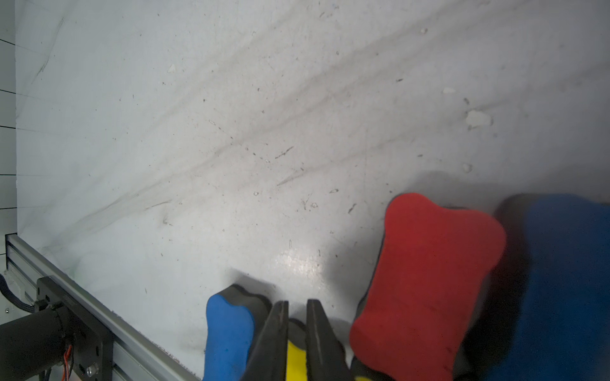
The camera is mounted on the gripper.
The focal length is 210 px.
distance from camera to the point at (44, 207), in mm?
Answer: 316 mm.
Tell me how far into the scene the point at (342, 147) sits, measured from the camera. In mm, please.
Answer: 112 mm.
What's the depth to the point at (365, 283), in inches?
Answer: 4.2 in.
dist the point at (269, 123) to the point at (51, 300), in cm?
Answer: 34.8 cm.
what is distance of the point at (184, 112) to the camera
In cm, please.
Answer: 16.7 cm.
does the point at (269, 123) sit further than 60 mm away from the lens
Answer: Yes.
